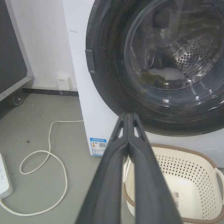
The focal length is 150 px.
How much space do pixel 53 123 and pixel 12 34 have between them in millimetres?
613

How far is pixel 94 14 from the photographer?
351mm

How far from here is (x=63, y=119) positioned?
1014mm

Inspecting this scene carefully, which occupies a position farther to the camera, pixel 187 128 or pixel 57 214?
pixel 57 214

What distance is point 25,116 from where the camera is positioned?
3.503 feet

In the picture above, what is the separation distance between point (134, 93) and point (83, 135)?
1.634ft

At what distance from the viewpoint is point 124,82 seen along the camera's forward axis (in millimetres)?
454

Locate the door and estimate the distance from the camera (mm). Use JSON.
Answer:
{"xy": [106, 77], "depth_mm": 438}

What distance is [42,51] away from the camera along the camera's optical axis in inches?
42.57

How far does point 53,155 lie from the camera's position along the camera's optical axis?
0.769 metres

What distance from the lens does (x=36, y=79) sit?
1.231 m

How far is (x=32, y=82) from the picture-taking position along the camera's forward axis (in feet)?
4.138

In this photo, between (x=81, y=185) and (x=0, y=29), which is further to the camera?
(x=0, y=29)

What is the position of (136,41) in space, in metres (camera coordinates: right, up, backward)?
(0.066, 0.195, -0.408)

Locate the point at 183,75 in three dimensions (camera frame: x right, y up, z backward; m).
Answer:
(0.218, 0.112, -0.438)

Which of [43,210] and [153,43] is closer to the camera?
[153,43]

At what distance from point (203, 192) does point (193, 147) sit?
16.0cm

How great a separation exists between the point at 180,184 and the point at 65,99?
3.187 ft
